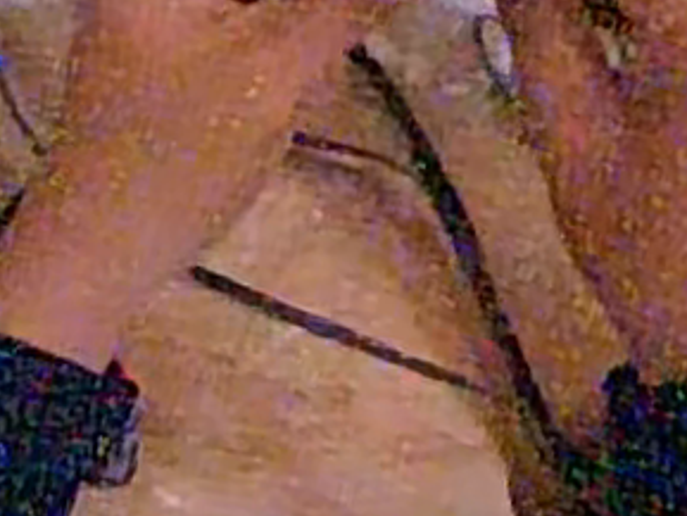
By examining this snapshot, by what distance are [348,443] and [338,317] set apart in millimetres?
36

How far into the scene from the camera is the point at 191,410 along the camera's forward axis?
1.464 feet

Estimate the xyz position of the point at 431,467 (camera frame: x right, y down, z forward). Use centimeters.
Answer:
(2.4, 5.7, 44.7)

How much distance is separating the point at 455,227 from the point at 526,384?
4.9 cm

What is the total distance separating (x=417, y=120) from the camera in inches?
18.56

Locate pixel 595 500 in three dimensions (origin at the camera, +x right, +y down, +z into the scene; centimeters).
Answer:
(6.7, 6.5, 44.1)

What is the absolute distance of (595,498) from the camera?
0.441 metres

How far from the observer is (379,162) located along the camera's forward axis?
0.470 m

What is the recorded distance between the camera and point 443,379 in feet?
1.488

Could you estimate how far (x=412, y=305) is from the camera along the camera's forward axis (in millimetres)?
459

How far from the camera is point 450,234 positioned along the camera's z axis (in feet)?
1.519

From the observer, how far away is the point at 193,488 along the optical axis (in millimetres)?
441

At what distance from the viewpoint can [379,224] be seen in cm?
46.5

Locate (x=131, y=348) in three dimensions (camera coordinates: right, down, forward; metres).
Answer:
(-0.058, 0.025, 0.446)
